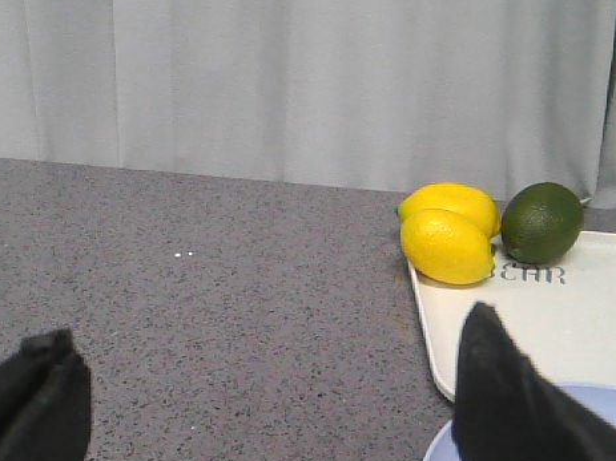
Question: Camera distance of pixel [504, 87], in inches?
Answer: 27.1

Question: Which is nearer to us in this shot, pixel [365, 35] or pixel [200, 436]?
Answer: pixel [200, 436]

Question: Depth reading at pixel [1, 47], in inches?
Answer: 26.7

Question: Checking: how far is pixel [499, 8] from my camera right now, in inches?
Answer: 25.7

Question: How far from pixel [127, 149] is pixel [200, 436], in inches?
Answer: 16.5

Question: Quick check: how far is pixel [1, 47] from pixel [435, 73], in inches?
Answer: 17.8

